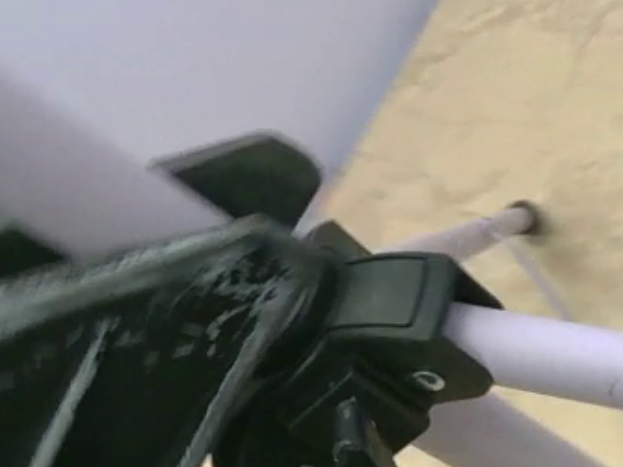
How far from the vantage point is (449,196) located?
54.8cm

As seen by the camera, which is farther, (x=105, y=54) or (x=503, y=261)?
(x=105, y=54)

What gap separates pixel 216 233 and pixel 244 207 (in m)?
0.024

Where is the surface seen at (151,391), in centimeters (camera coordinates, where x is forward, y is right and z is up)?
(13.3, -2.6, -2.6)

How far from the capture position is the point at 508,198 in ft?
1.617

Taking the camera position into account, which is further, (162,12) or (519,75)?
(162,12)

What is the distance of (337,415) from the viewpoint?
5.48 inches

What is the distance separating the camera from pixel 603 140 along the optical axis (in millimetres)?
453

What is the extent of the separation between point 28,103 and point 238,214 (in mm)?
41

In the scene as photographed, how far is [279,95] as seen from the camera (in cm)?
69.4

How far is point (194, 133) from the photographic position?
0.661 metres

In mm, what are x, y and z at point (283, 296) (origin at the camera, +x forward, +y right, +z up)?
(128, -4, -10)

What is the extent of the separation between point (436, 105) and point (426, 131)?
0.026m

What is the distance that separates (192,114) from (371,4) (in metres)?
0.194

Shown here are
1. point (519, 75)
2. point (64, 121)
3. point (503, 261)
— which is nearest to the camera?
point (64, 121)

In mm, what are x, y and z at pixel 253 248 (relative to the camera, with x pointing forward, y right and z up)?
(124, -8, -2)

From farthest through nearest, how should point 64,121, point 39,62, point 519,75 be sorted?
1. point 39,62
2. point 519,75
3. point 64,121

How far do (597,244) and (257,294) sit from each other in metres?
0.325

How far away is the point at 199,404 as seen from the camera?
0.442 feet

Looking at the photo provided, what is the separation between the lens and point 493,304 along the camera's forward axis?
0.138 meters

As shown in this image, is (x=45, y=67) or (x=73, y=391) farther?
(x=45, y=67)

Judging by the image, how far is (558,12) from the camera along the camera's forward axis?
56.7cm

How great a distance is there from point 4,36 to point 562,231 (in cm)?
41.0
